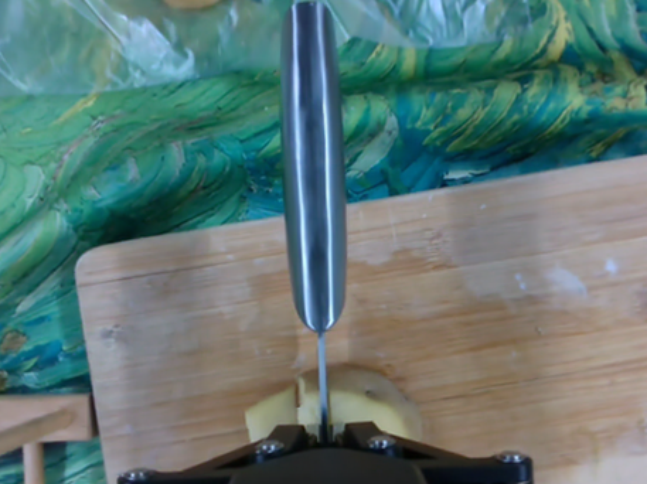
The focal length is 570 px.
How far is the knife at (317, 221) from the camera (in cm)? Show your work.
True span ≈ 1.5 cm
Endpoints: (286, 223), (345, 220)
Span in pixels = √((345 − 286)² + (223 − 220)²) = 59 px
Depth = focal length × true span / span in pixels = 570 × 1.5 / 59 = 14.5 cm
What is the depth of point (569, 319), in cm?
27.8
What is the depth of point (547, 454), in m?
0.275
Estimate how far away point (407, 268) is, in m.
0.279
